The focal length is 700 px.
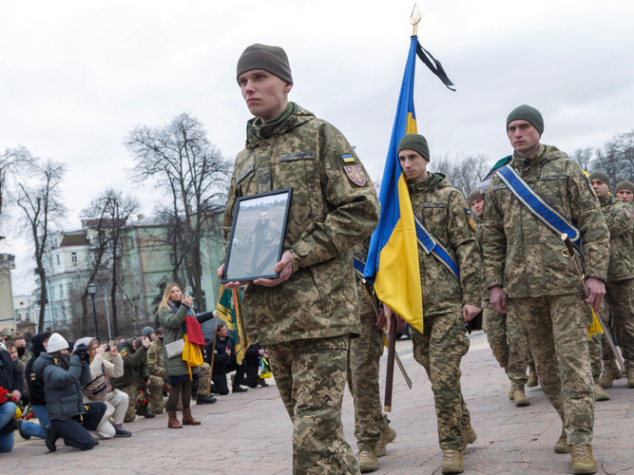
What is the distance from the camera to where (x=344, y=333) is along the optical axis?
3.26m

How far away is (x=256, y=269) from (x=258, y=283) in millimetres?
68

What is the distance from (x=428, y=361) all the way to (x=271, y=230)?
7.84 ft

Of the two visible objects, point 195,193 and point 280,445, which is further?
point 195,193

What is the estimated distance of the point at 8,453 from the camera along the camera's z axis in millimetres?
9491

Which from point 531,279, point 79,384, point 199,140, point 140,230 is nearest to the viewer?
point 531,279

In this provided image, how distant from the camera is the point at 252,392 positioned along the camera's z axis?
45.6 feet

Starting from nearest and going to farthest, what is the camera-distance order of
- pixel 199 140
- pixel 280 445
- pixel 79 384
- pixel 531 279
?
pixel 531 279, pixel 280 445, pixel 79 384, pixel 199 140

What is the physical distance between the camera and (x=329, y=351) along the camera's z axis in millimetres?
3207

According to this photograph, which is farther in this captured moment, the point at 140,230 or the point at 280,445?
the point at 140,230

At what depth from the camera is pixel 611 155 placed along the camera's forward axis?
56543 mm

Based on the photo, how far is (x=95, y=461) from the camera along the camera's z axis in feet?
25.6

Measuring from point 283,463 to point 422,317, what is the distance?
6.63ft

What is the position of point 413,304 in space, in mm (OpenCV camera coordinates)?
(689, 476, 4958)

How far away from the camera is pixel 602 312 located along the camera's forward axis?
7.94 m

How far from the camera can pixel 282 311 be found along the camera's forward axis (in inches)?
127

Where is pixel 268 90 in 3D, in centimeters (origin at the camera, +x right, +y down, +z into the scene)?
(-24, -73, 348)

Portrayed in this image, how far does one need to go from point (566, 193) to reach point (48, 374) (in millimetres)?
7012

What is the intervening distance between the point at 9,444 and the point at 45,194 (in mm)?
33439

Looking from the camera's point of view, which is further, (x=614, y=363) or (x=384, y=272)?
(x=614, y=363)

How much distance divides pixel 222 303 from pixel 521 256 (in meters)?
2.08

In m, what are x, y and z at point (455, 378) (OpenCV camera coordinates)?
(0.96, 0.98, 4.84)

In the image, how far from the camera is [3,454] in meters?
9.44
